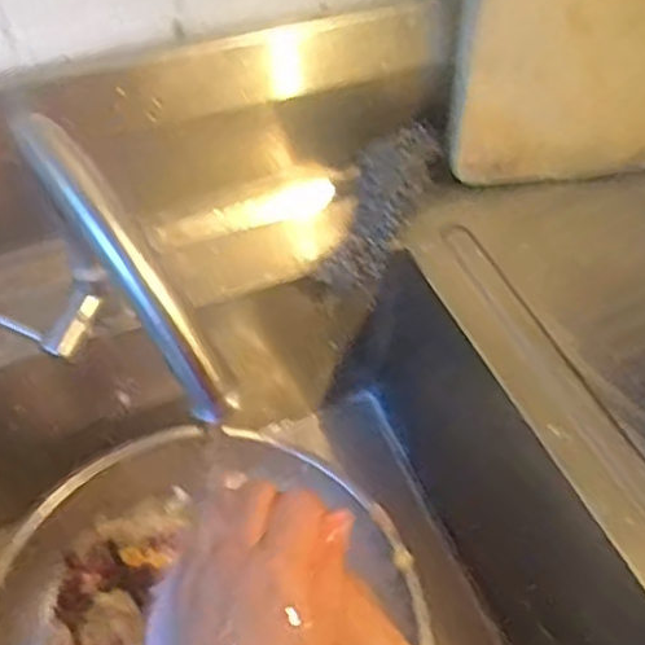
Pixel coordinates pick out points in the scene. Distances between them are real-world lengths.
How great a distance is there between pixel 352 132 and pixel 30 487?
0.449 metres

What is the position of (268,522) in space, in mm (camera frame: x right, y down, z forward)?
(-27, 100, 395)

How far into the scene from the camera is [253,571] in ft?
1.241

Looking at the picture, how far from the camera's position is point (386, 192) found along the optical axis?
0.582 meters

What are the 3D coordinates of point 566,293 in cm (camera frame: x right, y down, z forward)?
(19.1, -2.3, 60.8)

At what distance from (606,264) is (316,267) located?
23.1 cm

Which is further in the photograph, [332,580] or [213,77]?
[213,77]

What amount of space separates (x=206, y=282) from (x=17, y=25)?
226 mm

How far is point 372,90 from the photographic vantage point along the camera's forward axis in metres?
0.613

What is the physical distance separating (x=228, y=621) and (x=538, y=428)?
0.257 metres

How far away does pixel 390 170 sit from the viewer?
1.919 feet

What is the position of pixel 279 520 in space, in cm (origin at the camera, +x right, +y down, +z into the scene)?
(-2.2, 9.9, 39.7)

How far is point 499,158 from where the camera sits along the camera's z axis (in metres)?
0.647

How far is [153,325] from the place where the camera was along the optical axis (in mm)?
259

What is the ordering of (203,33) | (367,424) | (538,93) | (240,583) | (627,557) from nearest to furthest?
1. (240,583)
2. (627,557)
3. (203,33)
4. (538,93)
5. (367,424)

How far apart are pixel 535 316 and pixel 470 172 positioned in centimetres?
14.3

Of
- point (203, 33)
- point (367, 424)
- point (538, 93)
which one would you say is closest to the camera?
point (203, 33)

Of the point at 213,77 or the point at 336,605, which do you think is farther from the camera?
the point at 213,77

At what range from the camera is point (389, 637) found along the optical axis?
0.412 meters

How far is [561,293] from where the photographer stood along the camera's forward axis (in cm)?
60.7

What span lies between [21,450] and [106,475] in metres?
0.152

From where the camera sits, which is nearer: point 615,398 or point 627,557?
point 627,557

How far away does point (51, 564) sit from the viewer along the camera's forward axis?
61.7 cm
